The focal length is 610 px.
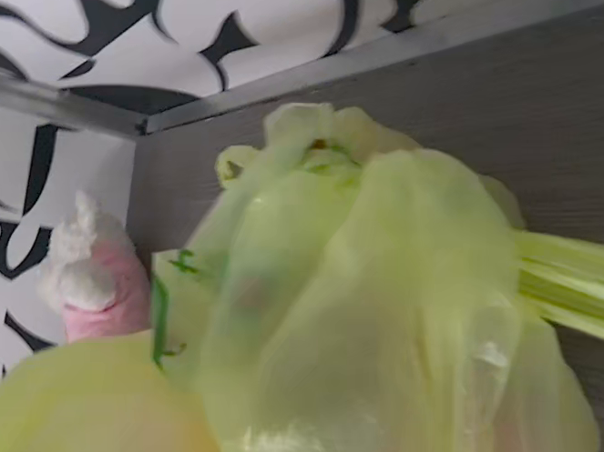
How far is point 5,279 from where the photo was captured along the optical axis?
0.694 metres

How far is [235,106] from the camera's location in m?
0.612

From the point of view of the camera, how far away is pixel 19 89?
0.673 meters

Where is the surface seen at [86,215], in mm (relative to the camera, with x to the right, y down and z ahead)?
(-234, -10, 626)

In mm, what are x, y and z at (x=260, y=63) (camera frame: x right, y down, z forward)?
(-42, -136, 555)

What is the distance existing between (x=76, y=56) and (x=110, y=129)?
7.14 inches

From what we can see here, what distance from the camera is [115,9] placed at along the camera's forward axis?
1.570 ft

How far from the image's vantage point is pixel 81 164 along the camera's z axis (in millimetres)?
756

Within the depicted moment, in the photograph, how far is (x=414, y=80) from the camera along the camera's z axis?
0.453 m

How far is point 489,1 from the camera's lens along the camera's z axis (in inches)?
16.60

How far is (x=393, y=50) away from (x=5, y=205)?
1.596 ft

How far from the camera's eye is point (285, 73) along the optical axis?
566mm

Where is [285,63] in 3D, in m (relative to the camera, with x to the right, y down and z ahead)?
(-0.020, -0.133, 0.550)

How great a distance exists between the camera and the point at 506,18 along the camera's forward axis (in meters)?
0.412
